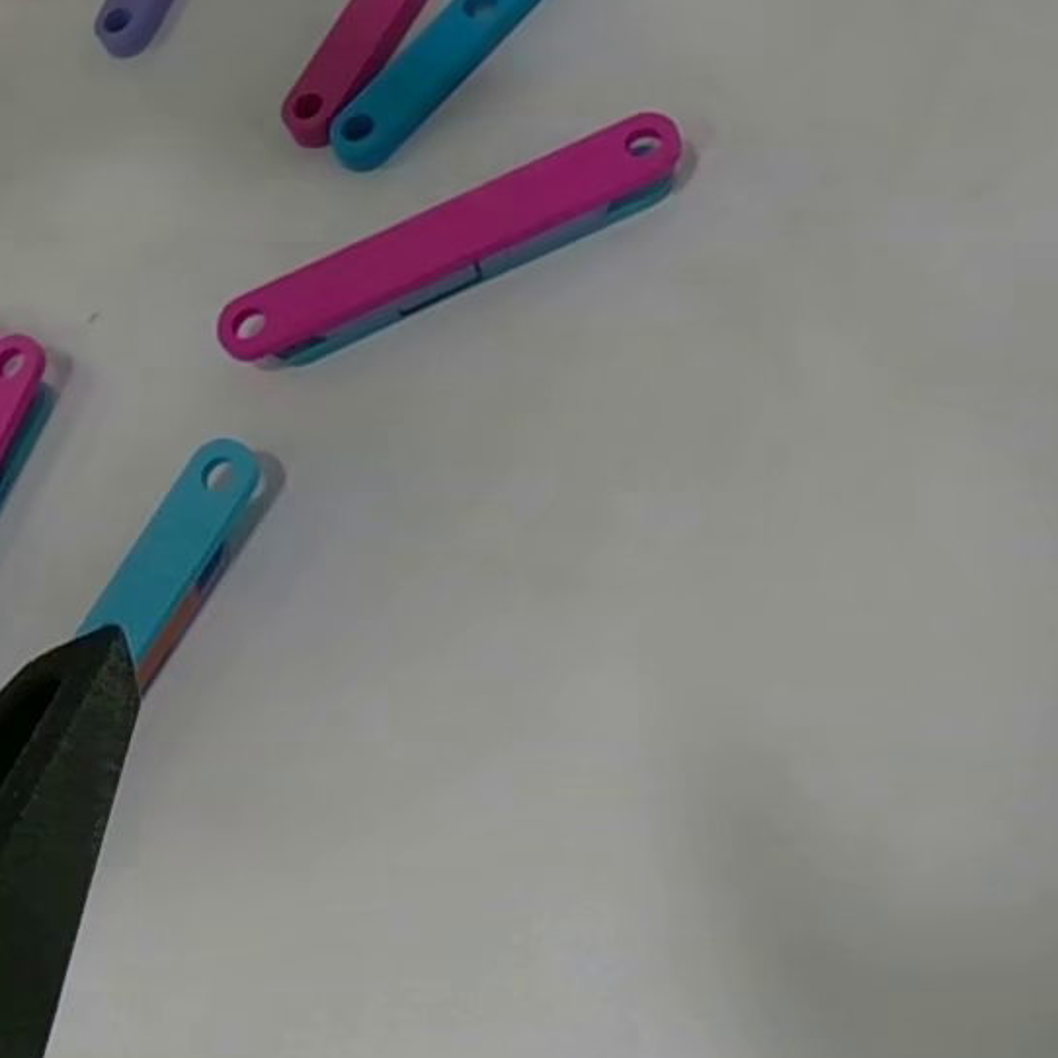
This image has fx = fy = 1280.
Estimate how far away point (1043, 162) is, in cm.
30.5
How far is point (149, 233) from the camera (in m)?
0.373
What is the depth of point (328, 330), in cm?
33.1
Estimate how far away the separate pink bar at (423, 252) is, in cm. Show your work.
True size ≈ 12.8 cm
Edges: (224, 344), (678, 135)
Size in the image = sqrt((678 - 224)^2 + (344 - 135)^2) = 500 px
Distance = focal length * true size / size in the image = 1280 * 12.8 / 500 = 32.8 cm
